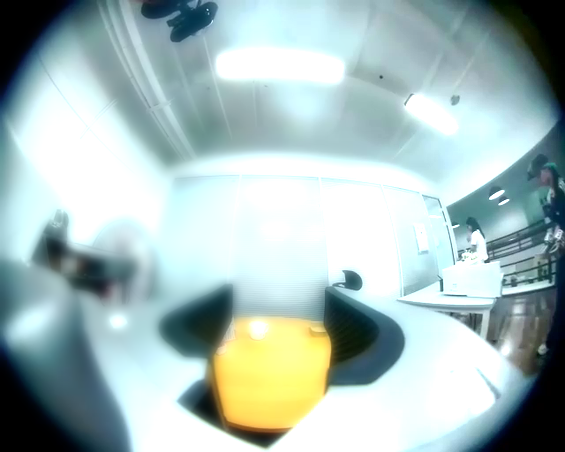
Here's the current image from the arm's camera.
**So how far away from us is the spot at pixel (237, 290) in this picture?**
1.24 meters

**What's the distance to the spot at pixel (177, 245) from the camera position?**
1.33 meters

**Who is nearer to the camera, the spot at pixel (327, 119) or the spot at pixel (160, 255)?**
the spot at pixel (160, 255)

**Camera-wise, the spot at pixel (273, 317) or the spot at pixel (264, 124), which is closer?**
the spot at pixel (273, 317)

